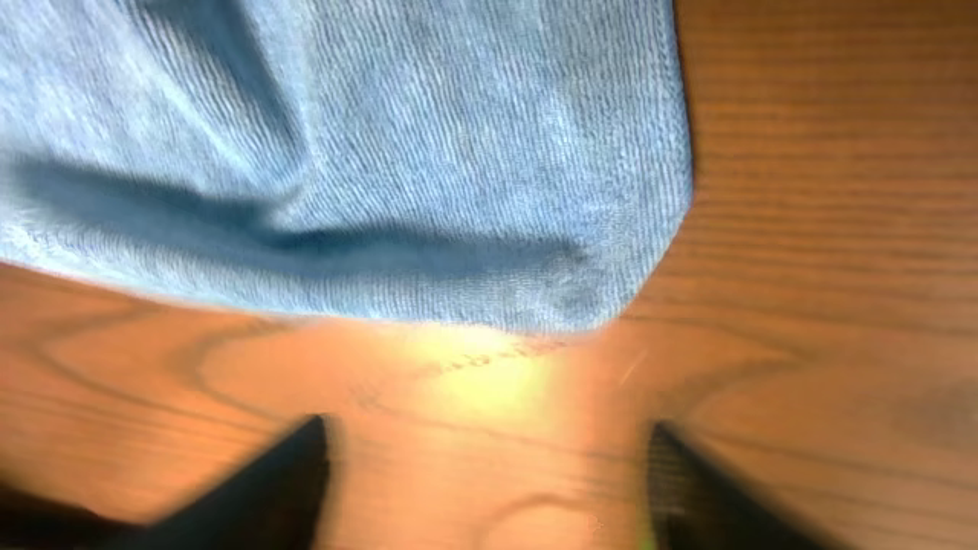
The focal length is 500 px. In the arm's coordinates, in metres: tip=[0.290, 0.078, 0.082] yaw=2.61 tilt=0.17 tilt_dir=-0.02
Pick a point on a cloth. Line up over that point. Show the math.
Cloth: at (364, 159)
Spot straight below the gripper: (526, 242)
Error right in the picture ~ -0.057 m
Error up in the picture ~ 0.027 m
Picture right, in the arm's axes = (cos(yaw), sin(yaw)) = (cos(2.61), sin(2.61)) = (-0.862, 0.507)
Picture up, in the arm's axes = (-sin(yaw), cos(yaw)) = (-0.507, -0.862)
Move = error right * picture right + error up * picture up = -0.057 * (-0.862, 0.507) + 0.027 * (-0.507, -0.862) = (0.035, -0.052) m
Target = tip + move = (0.290, 0.078) + (0.035, -0.052) = (0.325, 0.026) m
Distance to move = sqrt(0.035**2 + (-0.052)**2) = 0.063 m
Lined up before the move (within 0.02 m)? 0.063 >= 0.02, so no
